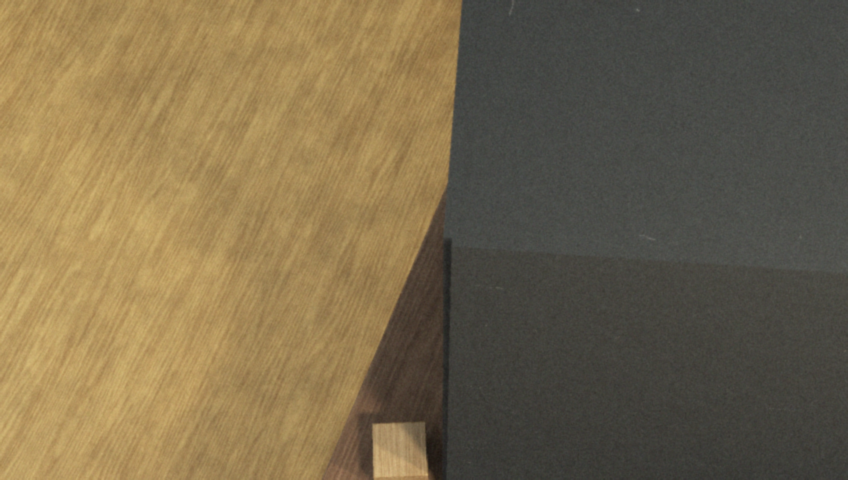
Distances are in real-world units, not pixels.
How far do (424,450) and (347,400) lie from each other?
2.490ft

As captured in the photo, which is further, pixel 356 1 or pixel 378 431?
pixel 356 1

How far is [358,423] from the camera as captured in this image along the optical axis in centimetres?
105.9

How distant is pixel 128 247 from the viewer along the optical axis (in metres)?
1.850

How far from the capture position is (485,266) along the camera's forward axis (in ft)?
1.588

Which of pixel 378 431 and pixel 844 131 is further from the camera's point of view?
pixel 378 431

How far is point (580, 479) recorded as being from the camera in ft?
3.023

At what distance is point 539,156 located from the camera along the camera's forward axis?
0.481 m

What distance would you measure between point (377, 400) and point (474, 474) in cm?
16.2

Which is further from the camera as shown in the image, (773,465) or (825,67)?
(773,465)

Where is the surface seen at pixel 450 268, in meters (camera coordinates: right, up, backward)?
(0.012, -0.013, -0.500)

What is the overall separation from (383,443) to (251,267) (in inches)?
34.55

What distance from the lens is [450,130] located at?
1.924m

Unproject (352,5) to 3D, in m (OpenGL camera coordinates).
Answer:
(-0.130, 0.426, -2.023)

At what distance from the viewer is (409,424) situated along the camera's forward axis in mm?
1009

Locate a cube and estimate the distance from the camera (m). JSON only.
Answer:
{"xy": [400, 451], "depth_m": 1.000}

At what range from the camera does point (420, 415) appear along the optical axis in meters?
1.061

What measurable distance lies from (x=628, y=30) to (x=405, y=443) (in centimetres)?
58.1
